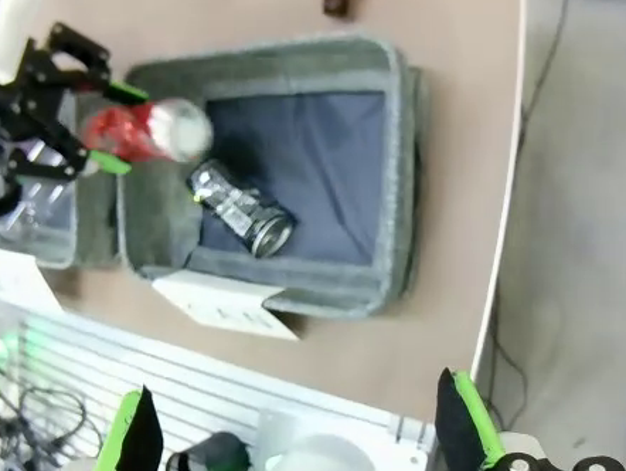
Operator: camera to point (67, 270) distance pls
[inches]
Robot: 26.7in from the camera.
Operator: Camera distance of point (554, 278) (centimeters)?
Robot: Looks like 116.8cm.
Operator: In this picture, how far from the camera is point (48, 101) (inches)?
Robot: About 14.3in.
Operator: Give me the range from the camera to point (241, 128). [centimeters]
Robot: It's 54.7cm away.
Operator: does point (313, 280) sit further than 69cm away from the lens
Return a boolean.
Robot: False
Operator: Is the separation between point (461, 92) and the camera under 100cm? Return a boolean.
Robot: True
